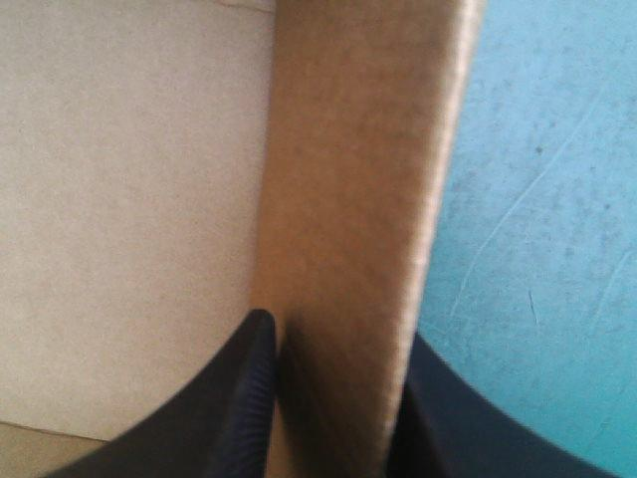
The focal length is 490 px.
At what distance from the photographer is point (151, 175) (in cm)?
18.1

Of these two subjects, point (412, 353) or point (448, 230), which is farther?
point (448, 230)

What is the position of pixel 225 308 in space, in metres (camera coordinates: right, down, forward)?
(-0.035, 0.035, 0.187)

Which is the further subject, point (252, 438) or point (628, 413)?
point (628, 413)

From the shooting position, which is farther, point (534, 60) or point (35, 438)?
point (35, 438)

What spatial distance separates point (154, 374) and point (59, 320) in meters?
0.042

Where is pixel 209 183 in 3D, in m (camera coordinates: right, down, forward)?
(-0.040, -0.012, 0.180)

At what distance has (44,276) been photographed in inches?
7.44

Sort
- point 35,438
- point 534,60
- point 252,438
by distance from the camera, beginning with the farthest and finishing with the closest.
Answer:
1. point 35,438
2. point 534,60
3. point 252,438

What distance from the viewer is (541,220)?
0.176 meters

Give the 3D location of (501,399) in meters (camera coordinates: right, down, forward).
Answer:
(0.069, 0.070, 0.188)

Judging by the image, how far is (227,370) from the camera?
0.292 feet

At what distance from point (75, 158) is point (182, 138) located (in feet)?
0.133

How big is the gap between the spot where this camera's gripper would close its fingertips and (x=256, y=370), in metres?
0.033

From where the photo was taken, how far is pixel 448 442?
68mm

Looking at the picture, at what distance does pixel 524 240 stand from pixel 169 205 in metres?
0.129

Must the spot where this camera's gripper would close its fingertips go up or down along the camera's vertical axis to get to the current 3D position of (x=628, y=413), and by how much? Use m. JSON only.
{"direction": "down", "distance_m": 0.042}

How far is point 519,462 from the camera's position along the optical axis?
0.204ft

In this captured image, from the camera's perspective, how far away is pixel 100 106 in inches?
6.98

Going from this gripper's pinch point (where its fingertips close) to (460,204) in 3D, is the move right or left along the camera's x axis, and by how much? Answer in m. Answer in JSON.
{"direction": "right", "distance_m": 0.050}

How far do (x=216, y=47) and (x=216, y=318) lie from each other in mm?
99

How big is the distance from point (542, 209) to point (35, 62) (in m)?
0.187

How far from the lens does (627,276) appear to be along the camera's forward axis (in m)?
0.177

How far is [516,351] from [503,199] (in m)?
0.057

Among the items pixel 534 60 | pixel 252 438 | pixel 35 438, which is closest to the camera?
pixel 252 438

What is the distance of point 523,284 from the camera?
0.180 meters

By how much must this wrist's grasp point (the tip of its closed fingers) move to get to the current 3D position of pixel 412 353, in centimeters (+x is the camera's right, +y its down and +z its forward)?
(1.7, -0.6, -2.7)
